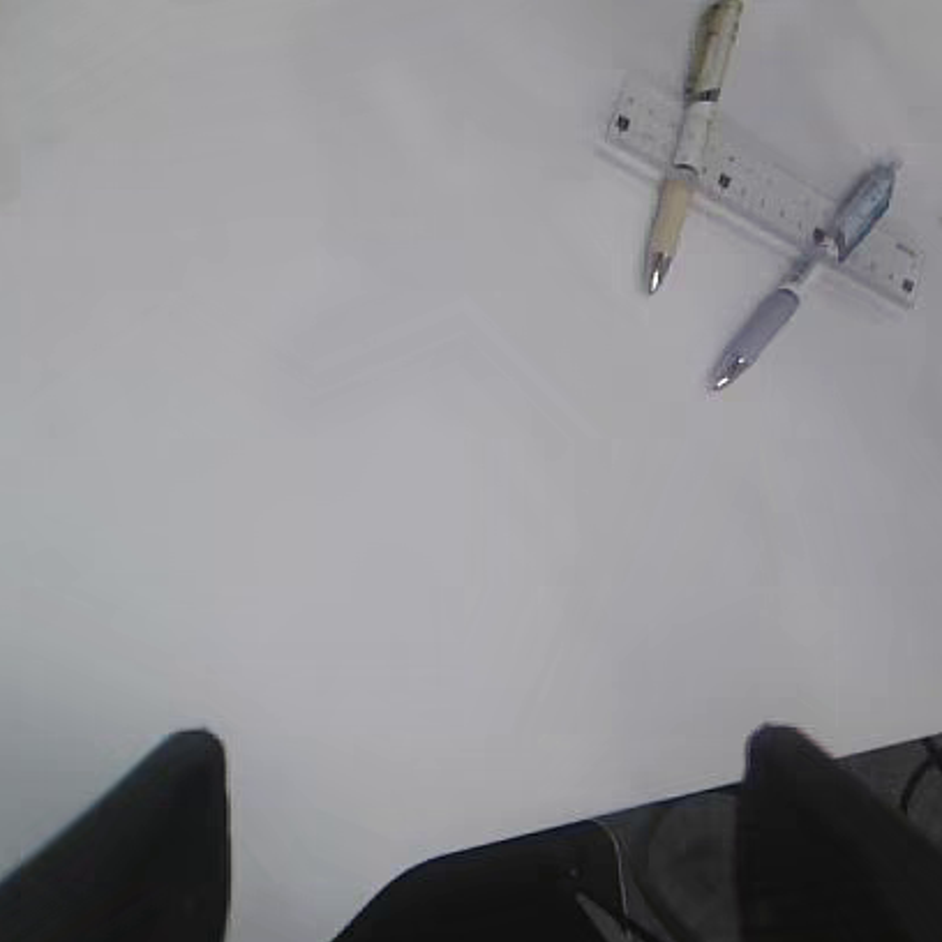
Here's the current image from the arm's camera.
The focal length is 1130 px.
Operator: After a 30 centimetres push forward along its pointing axis, is the end effector still shy of the ruler?
Robot: Yes.
Operator: Does reaching the ruler mean moving the hand left or right?
Robot: Right.
